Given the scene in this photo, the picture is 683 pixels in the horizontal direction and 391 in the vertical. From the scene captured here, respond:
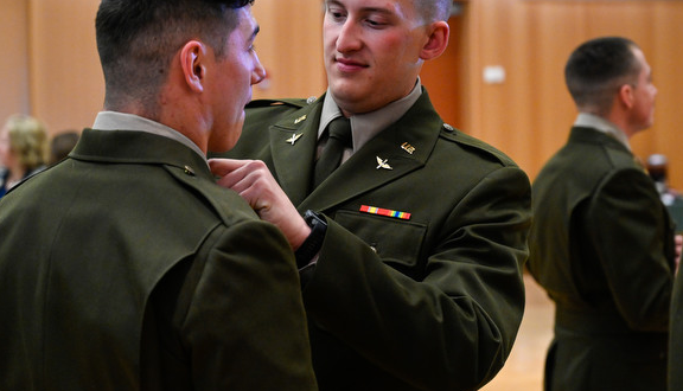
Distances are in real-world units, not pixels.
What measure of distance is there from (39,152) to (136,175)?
5.01 metres

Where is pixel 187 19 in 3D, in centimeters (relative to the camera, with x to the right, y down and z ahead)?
(-24, -27, 147)

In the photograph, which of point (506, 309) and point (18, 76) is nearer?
point (506, 309)

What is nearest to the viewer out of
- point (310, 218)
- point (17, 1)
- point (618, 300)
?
point (310, 218)

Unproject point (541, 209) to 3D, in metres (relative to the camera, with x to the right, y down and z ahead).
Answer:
(0.77, 0.05, 3.70)

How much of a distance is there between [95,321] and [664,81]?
1028cm

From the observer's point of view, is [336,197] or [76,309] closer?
[76,309]

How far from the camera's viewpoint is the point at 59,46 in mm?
9352

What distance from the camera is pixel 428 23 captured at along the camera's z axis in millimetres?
2146

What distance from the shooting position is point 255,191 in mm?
1612

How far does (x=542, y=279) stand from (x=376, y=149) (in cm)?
185

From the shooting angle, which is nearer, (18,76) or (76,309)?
(76,309)

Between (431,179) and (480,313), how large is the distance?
0.32m

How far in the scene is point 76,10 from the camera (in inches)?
370

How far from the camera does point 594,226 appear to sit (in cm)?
346

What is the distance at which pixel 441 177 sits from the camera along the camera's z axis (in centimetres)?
203

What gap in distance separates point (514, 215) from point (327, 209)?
0.39m

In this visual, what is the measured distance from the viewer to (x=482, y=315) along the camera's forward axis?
184 cm

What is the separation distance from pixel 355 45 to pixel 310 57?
7926 mm

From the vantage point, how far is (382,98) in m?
2.12

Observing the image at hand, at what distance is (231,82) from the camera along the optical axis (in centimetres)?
155

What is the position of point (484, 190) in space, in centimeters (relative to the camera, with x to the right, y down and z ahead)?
(29, -1, 197)

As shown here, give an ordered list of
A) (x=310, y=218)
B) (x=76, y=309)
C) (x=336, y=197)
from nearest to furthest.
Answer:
(x=76, y=309) < (x=310, y=218) < (x=336, y=197)
